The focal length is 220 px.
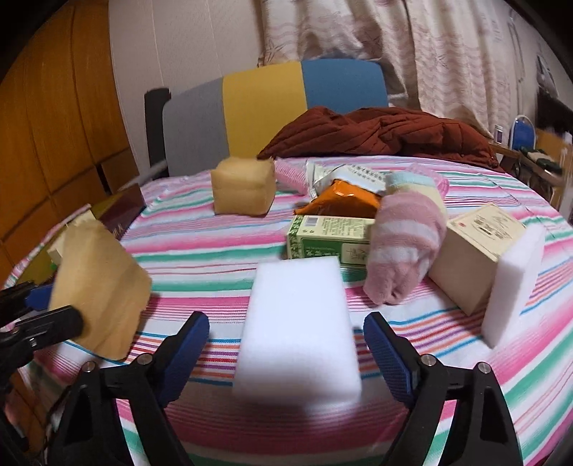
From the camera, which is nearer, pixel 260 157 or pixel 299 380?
pixel 299 380

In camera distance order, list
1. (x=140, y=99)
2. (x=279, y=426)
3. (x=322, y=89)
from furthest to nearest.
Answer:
(x=140, y=99) → (x=322, y=89) → (x=279, y=426)

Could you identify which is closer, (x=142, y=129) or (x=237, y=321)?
(x=237, y=321)

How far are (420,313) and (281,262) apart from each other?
0.105 m

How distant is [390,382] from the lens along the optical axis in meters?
0.071

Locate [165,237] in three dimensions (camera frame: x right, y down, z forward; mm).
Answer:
(-153, -18, 252)

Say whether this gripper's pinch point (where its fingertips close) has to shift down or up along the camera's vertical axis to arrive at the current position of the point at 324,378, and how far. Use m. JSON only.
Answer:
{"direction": "down", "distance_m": 0.020}

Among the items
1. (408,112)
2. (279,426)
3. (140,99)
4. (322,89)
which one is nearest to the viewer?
(279,426)

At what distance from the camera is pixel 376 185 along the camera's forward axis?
0.190 m

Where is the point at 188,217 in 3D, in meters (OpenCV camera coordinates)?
(-0.136, -0.047, 0.286)

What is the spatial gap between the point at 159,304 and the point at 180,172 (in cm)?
105.2

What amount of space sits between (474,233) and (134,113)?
5.823ft

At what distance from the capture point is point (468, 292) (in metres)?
0.108

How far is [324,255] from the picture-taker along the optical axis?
0.172 meters

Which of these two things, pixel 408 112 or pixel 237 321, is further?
pixel 408 112

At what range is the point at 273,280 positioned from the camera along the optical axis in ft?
0.465

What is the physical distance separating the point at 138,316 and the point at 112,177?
147.1 cm

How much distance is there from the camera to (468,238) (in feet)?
0.343

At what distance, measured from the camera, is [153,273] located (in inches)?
7.76

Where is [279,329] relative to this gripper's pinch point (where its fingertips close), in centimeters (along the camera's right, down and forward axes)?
(-0.4, 0.4, -1.8)

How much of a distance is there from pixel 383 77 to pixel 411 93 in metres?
0.164

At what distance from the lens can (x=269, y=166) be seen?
0.877 feet

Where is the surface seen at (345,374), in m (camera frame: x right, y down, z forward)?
(0.027, 0.056, 0.086)

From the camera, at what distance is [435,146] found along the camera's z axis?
0.391 metres

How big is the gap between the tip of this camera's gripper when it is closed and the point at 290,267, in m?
0.032

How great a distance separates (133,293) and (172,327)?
3.9 cm

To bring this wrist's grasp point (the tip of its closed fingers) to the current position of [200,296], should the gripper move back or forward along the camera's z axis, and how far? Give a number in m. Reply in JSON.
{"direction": "forward", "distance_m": 0.038}
